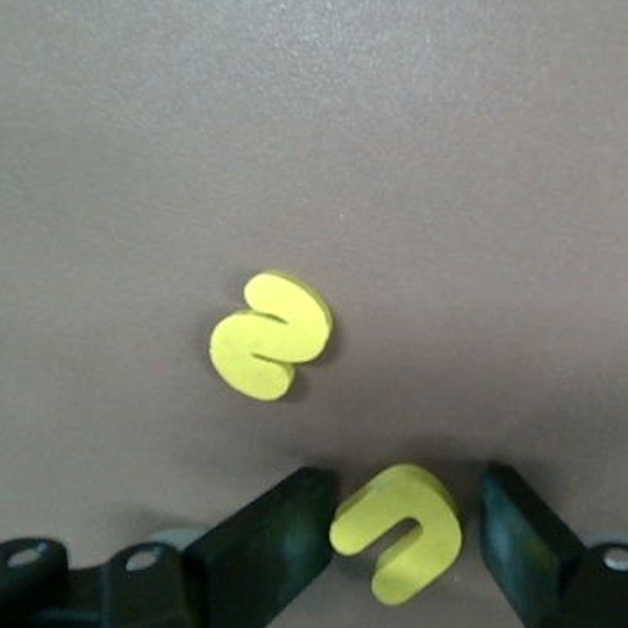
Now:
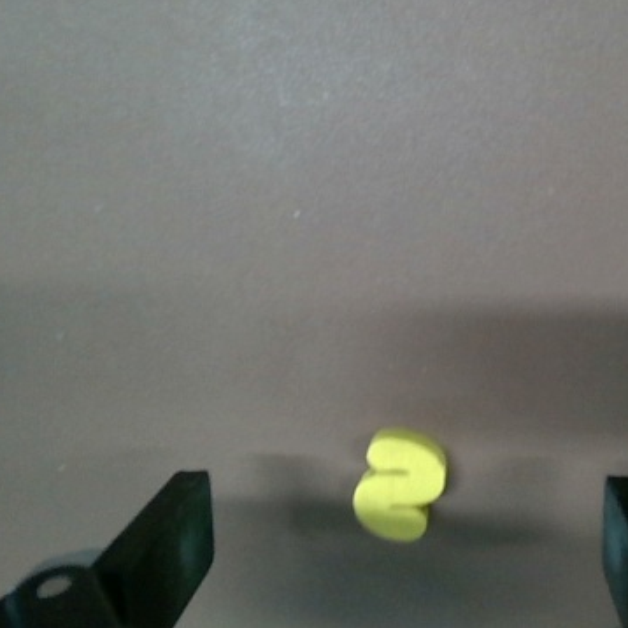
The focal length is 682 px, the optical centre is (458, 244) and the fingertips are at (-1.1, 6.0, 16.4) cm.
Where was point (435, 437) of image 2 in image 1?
[327, 298]
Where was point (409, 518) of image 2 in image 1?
[270, 373]
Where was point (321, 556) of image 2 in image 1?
[161, 385]
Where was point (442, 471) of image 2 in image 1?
[326, 331]
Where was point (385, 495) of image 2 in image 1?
[250, 340]
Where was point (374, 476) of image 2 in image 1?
[247, 313]
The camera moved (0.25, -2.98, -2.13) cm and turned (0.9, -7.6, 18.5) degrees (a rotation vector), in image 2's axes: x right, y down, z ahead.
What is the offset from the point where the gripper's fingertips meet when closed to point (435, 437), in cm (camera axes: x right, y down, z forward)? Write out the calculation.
Match in image 1: (327, 298)
Lens distortion: small
Corrected for the turn = (327, 298) rotated by (-0.9, 7.6, -18.5) degrees = (442, 332)
Shift in y = 332 - 437 = -105 px
Pixels from centre = 332 - 244 = 88 px
Depth = (focal length * move down - pixels from centre * move ahead) / shift = (682 * (-2.98) - 88 * (-2.13)) / (-105) = (-2032.36 - (-187.44)) / (-105) = -1844.92 / (-105) = 17.6 cm
Right of the camera = (x - centre x) * depth / focal length = (435 - 458) * 17.6 / 682 = -0.6 cm
Down from the camera = (y - centre y) * depth / focal length = (437 - 244) * 17.6 / 682 = 5.0 cm
From the fingertips = (right, down, depth) - fingertips = (-0.6, 5.0, 17.6) - (-1.1, 6.0, 16.4) = (0.5, -1.0, 1.2) cm
If I closed now, would that point be between the fingertips? maybe
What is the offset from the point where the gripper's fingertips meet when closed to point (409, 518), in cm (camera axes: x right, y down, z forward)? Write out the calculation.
Match in image 1: (270, 373)
Lens distortion: small
Corrected for the turn = (270, 373) rotated by (-0.9, 7.6, -18.5) degrees = (413, 419)
Shift in y = 419 - 518 = -99 px
Pixels from centre = 419 - 244 = 175 px
Depth = (focal length * move down - pixels from centre * move ahead) / shift = (682 * (-2.98) - 175 * (-2.13)) / (-99) = (-2032.36 - (-372.75)) / (-99) = -1659.61 / (-99) = 16.8 cm
Right of the camera = (x - centre x) * depth / focal length = (409 - 458) * 16.8 / 682 = -1.2 cm
Down from the camera = (y - centre y) * depth / focal length = (518 - 244) * 16.8 / 682 = 6.7 cm
From the fingertips = (right, down, depth) - fingertips = (-1.2, 6.7, 16.8) - (-1.1, 6.0, 16.4) = (-0.1, 0.7, 0.4) cm
If I closed now, would that point be between the fingertips? yes
